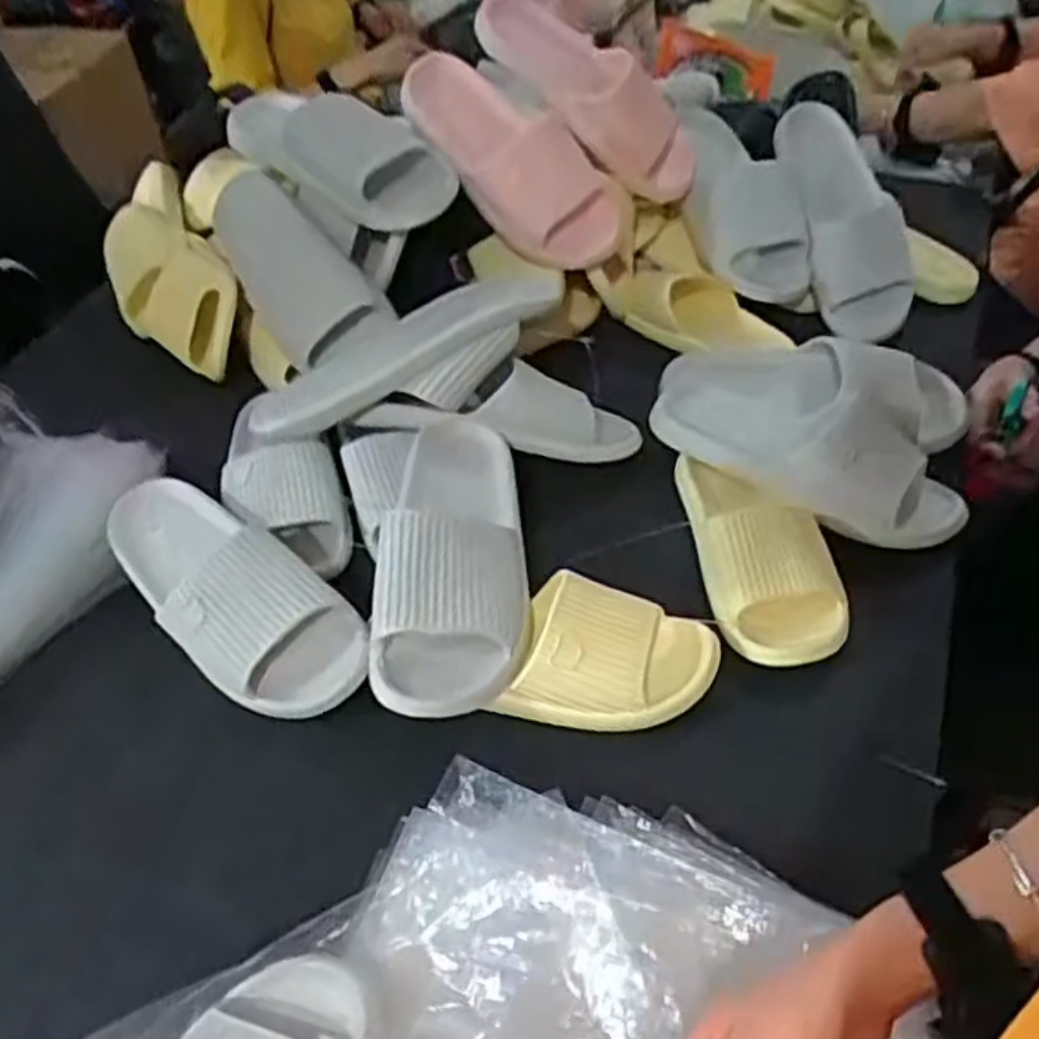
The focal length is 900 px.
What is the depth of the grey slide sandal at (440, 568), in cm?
70.6
